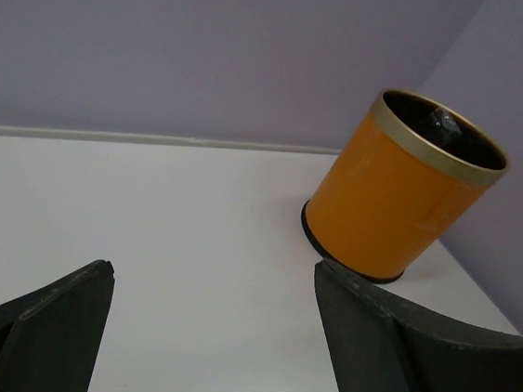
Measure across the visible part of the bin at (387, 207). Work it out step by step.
True size: about 20.2 cm
Edges: (342, 152), (449, 224)
Apparent size = sqrt((449 - 342)^2 + (224 - 152)^2) = 129 px
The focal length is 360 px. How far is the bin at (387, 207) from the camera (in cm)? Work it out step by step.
Depth = focal length * true size / apparent size = 360 * 20.2 / 129 = 56.4 cm
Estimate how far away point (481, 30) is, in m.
0.792
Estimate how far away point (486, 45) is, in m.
0.784
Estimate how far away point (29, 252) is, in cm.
47.4
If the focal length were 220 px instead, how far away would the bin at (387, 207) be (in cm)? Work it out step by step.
Depth = focal length * true size / apparent size = 220 * 20.2 / 129 = 34.4 cm
